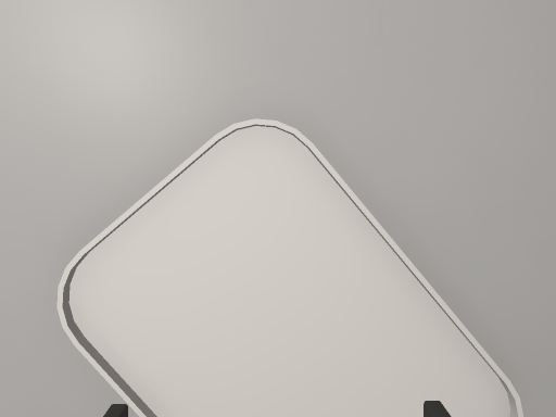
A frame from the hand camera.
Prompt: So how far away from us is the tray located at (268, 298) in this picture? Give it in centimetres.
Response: About 22.4 centimeters.

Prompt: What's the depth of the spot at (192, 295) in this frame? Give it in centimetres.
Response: The spot at (192, 295) sits about 22.4 centimeters away.

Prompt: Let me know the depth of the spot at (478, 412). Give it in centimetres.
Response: Approximately 23.1 centimeters.

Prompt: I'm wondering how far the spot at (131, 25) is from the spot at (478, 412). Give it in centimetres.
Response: About 24.2 centimeters apart.

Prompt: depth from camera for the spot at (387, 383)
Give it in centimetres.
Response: Estimated at 22.9 centimeters.

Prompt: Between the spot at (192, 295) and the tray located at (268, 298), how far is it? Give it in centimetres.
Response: 3.5 centimeters or so.

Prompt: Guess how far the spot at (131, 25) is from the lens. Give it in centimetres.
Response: I'd estimate 21.7 centimeters.

